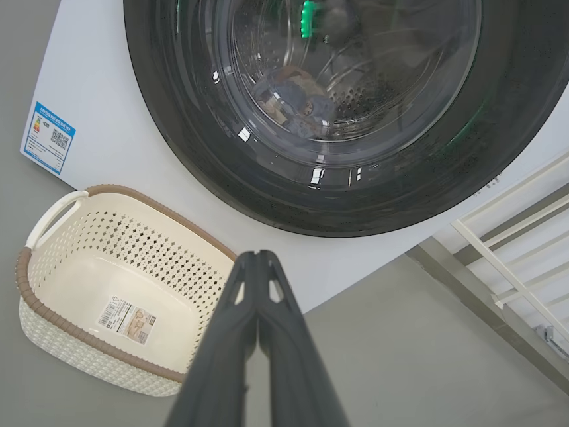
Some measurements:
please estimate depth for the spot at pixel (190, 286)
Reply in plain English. It's roughly 21.1 inches from the lens.
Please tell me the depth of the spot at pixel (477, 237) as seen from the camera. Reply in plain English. I'd estimate 56.1 inches.
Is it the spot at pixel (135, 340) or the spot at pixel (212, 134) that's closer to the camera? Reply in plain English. That's the spot at pixel (212, 134).
